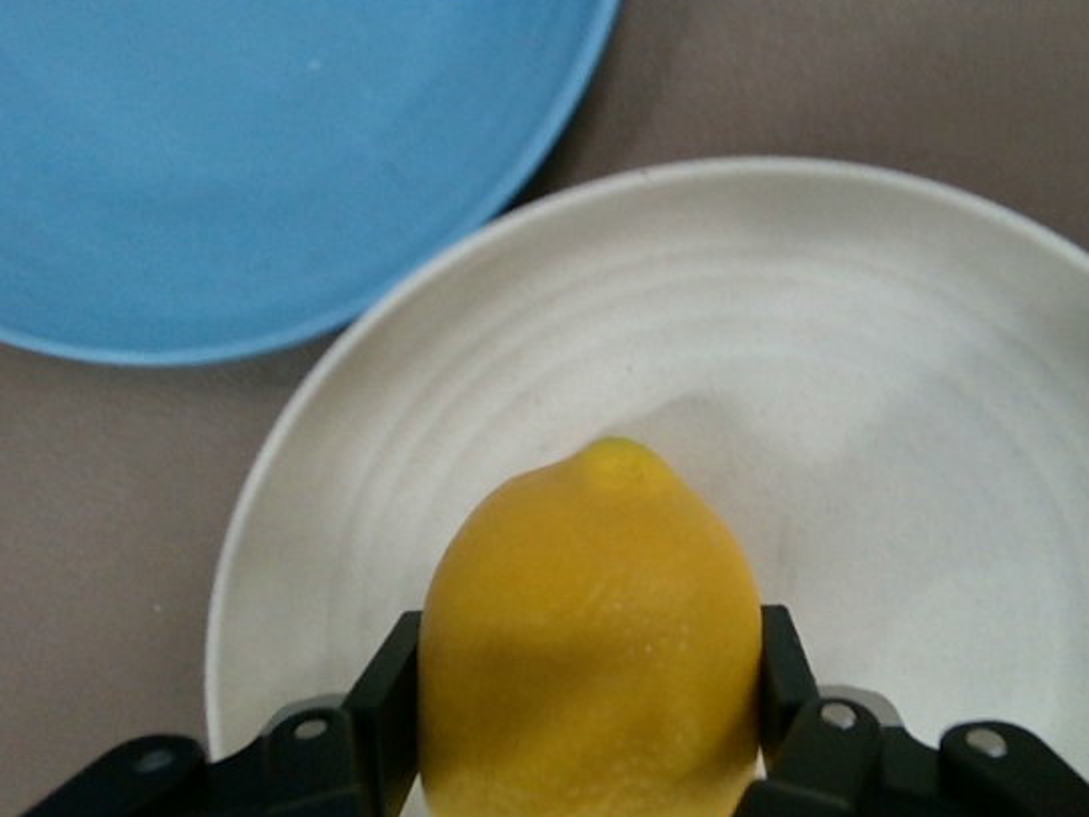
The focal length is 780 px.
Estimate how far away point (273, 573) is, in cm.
16.3
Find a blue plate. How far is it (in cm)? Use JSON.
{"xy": [277, 85], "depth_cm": 17.3}
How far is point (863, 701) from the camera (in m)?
0.126
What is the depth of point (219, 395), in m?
0.186
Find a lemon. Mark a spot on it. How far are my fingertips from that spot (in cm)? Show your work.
Where the fingertips would meet: pixel (594, 639), depth ≈ 16.4 cm
Lemon: pixel (589, 635), depth ≈ 12.0 cm
Forward = object depth - fingertip depth = 12.0 - 16.4 = -4.4 cm
Right of the fingertips ≈ 0.2 cm
Down from the fingertips ≈ -1.7 cm
Straight-line distance = √(forward² + right² + down²) = √((-4.4)² + 0.2² + (-1.7)²) = 4.7 cm
